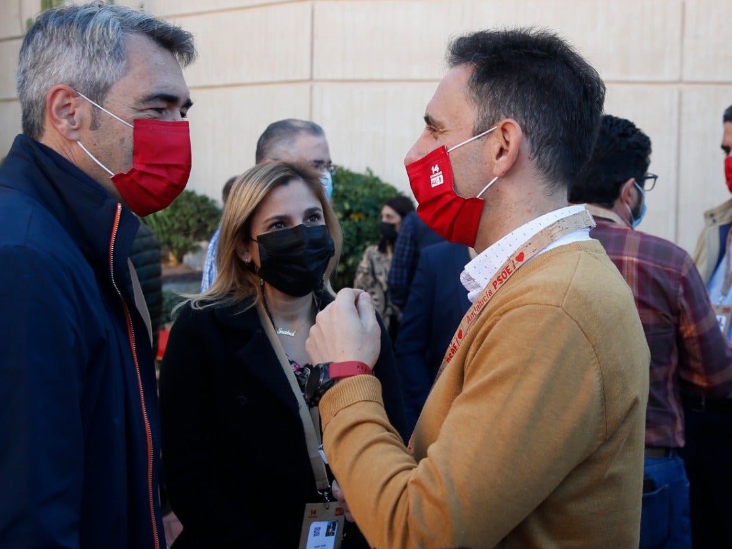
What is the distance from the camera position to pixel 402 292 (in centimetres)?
615

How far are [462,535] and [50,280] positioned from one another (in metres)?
0.89

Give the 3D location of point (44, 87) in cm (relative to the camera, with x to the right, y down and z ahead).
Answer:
(-74, -43, 202)

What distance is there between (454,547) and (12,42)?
43.4ft

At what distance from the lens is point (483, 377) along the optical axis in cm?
151

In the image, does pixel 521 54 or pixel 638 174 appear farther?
pixel 638 174

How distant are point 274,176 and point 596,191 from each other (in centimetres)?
116

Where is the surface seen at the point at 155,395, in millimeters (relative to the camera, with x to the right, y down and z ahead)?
(-501, 288, 2086)

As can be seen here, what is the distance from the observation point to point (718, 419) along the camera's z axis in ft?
12.3

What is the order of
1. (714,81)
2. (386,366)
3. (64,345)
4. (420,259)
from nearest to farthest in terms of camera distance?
(64,345), (386,366), (420,259), (714,81)

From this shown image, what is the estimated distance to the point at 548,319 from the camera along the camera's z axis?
150 centimetres

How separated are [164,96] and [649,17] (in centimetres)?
767

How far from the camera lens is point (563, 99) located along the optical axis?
1787mm

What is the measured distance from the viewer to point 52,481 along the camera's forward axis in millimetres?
1570

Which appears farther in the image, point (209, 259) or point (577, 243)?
point (209, 259)

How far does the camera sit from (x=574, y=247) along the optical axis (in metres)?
1.68

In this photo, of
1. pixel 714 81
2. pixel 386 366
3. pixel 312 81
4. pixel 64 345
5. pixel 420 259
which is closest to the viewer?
pixel 64 345

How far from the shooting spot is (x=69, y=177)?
1.88 m

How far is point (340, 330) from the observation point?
1795 millimetres

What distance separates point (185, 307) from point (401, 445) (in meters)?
1.46

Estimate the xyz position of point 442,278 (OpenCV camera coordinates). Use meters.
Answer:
(0.35, 0.02, 3.94)

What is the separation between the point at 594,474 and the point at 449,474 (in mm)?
310

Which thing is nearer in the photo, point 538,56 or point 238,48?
point 538,56
